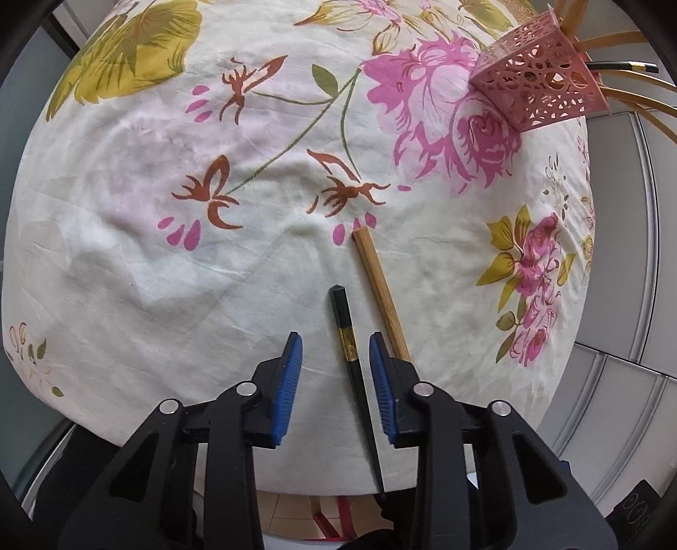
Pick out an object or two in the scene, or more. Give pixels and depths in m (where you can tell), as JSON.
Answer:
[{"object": "bamboo chopstick", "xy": [381, 292], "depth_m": 0.137}, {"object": "holder", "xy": [542, 85]}, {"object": "flowered tablecloth", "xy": [169, 262], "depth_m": 0.108}, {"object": "black chopstick", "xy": [348, 343], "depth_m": 0.136}]

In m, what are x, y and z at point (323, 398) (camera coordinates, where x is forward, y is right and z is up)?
(0.138, -0.009, -0.070)

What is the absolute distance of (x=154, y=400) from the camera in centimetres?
11.0

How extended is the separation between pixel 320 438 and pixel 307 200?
0.461 ft

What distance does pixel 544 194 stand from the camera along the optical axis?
0.18 metres

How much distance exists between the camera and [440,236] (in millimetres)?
148

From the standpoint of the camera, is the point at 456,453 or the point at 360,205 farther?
the point at 360,205

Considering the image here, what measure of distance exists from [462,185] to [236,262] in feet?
0.47

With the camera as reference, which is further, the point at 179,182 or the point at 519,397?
the point at 519,397

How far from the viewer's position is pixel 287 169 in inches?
4.72

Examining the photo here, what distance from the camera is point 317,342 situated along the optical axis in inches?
5.26

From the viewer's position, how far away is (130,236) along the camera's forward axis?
0.10 metres

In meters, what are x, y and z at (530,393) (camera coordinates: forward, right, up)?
(0.204, 0.207, -0.126)

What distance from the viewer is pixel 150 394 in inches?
4.28

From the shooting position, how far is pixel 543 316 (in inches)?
7.60

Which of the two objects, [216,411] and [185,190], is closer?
[216,411]

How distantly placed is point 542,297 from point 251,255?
0.24 m

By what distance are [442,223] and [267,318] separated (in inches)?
4.49
